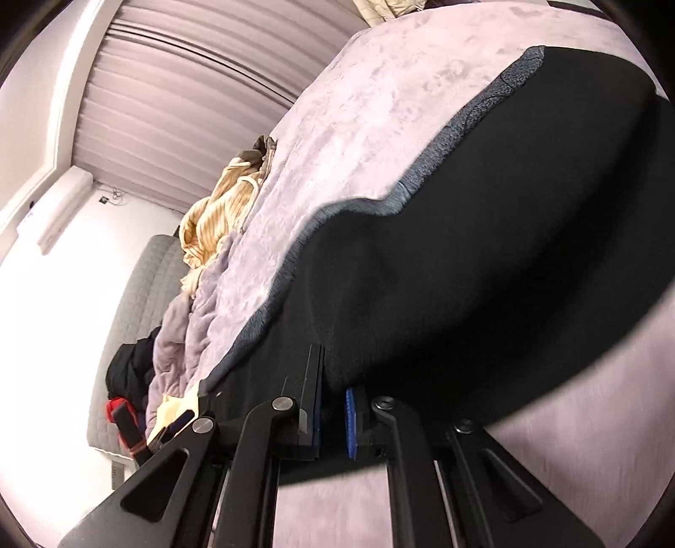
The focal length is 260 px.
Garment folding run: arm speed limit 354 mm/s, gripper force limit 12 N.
(1) Is the point at (217,122) farther from the camera than the point at (247,79), or is it the other way around?
Solution: point at (217,122)
(2) Work out how far the point at (209,170) is from the camera's viewpoint. Measure in m.
Solution: 1.781
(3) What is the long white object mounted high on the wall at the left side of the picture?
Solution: It looks like a wall-mounted air conditioner.
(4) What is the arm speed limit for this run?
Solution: The arm speed limit is 354 mm/s.
(5) From where this photo was taken, how far away is the grey headboard located at (139,304) (m)?
Solution: 1.365
(6) Quick one: how much further out is the point at (180,330) than the point at (406,160) (m)?
Solution: 0.581
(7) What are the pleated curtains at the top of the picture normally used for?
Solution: Covering a window and blocking light.
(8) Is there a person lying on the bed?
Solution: No, nobody is there.
